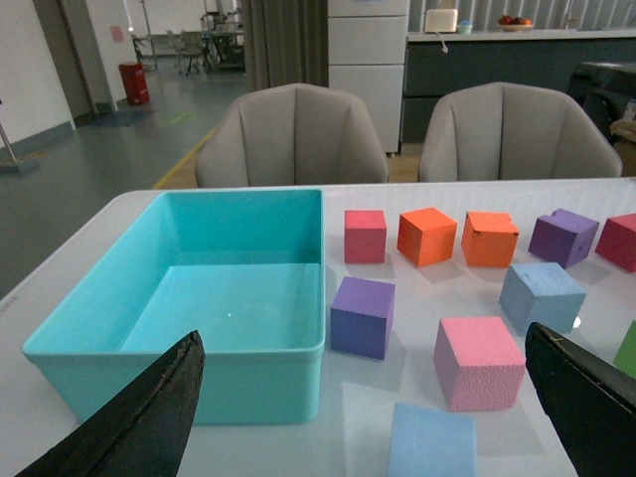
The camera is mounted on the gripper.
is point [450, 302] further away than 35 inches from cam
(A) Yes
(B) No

B

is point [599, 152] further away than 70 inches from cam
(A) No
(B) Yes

A

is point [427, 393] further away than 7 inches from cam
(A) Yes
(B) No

A

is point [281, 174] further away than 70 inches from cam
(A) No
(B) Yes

A

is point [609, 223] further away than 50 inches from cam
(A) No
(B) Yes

A

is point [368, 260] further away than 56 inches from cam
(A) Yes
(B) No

B

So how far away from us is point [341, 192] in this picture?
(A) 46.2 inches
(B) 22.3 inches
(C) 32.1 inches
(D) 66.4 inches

C

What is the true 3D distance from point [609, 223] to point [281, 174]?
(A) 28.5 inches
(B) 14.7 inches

A

